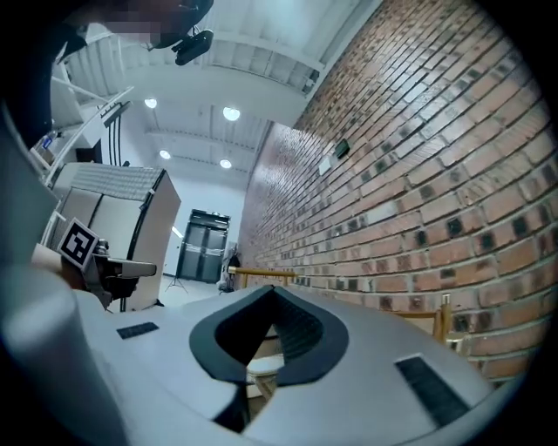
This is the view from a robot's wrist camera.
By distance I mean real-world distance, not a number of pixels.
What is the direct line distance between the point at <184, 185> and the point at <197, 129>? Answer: Approx. 8.8 ft.
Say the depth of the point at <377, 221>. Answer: Approx. 1.3 ft.
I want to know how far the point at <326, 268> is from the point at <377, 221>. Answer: Approx. 1.1 ft.
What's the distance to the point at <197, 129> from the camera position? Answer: Approx. 14.5 ft.
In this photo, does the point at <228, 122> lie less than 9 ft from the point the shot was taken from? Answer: Nope.
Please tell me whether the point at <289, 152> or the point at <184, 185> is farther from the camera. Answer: The point at <184, 185>.
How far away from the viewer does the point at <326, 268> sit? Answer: Approx. 1.9 ft.
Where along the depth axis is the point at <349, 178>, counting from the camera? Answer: Approx. 1.8 ft.
